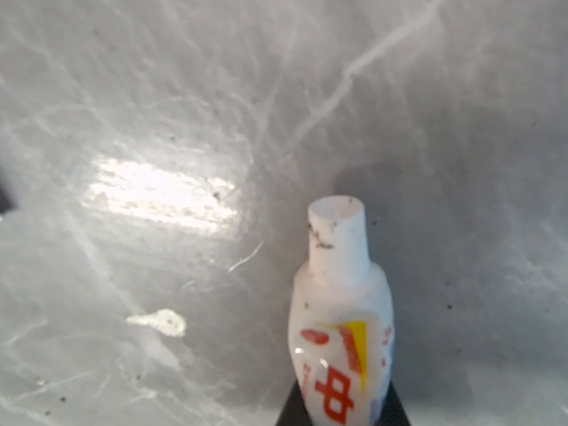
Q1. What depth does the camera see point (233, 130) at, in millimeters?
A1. 75

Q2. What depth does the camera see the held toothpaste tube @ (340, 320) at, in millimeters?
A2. 71

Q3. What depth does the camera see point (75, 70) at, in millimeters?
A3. 74

